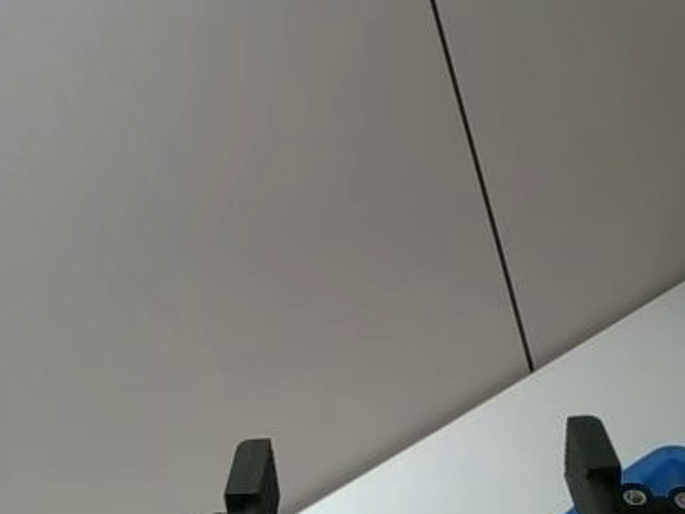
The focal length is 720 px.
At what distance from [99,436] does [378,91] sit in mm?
302

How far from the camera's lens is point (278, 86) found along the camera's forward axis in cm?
48.4

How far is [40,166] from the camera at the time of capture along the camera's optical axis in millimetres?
441

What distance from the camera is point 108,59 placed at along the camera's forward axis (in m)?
0.441

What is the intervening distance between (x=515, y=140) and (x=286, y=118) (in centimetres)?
19.2

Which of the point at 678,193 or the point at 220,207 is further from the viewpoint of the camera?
the point at 678,193

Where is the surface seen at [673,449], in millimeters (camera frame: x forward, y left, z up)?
(372, -175, -102)

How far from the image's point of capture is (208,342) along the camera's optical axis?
0.506 m

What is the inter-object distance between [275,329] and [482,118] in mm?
225

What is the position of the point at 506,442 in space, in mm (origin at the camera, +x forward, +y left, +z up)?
(539, -123, -139)

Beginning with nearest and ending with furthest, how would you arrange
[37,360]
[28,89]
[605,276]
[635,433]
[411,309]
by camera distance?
[28,89] → [37,360] → [635,433] → [411,309] → [605,276]

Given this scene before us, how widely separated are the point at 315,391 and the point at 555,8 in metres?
0.355

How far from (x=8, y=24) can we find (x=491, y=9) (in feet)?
1.086

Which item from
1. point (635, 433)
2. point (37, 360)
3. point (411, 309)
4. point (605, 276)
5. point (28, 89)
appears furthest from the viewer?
point (605, 276)

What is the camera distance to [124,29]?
17.35 inches

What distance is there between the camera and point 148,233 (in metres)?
0.474

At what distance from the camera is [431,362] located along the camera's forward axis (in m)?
0.582

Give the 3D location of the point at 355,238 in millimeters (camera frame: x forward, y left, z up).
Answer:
(532, -10, 14)

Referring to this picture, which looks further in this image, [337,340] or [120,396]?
[337,340]

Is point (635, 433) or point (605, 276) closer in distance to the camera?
point (635, 433)

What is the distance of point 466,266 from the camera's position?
22.62 inches

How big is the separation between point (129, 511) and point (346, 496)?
0.151 meters

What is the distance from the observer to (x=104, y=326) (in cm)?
47.7
